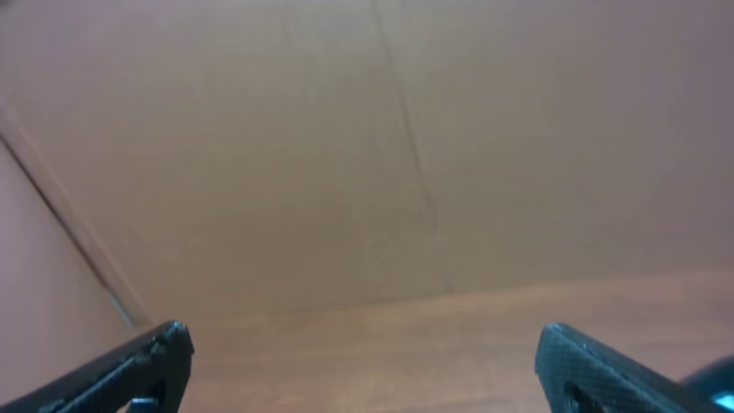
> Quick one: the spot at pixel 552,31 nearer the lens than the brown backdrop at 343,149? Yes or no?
Yes
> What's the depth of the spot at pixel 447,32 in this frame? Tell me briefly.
55.4 centimeters from the camera.
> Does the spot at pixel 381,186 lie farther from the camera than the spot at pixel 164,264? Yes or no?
No
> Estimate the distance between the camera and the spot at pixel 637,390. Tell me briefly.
6.2 centimeters or so.
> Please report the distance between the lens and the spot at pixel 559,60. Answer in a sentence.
It's roughly 53.6 centimeters from the lens.
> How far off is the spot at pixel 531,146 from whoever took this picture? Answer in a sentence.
That's 59.3 centimeters.
